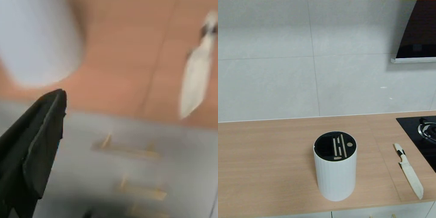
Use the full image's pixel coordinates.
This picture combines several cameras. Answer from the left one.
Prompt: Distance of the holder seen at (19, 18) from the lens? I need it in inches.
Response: 16.5 inches

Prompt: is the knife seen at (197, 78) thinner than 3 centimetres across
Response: no

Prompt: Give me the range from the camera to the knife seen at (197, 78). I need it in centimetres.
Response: 47.1 centimetres

